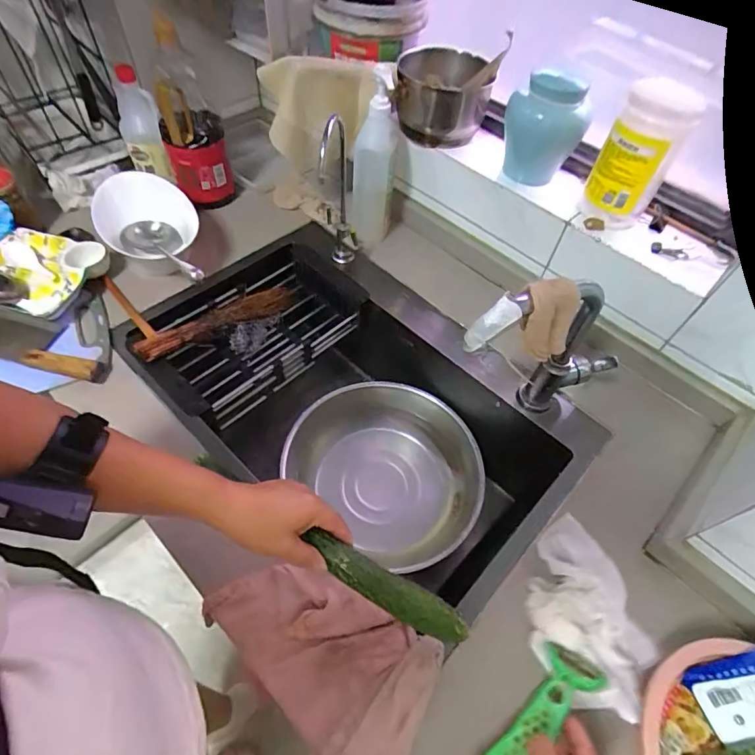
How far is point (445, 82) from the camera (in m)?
0.730
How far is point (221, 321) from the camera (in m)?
0.759
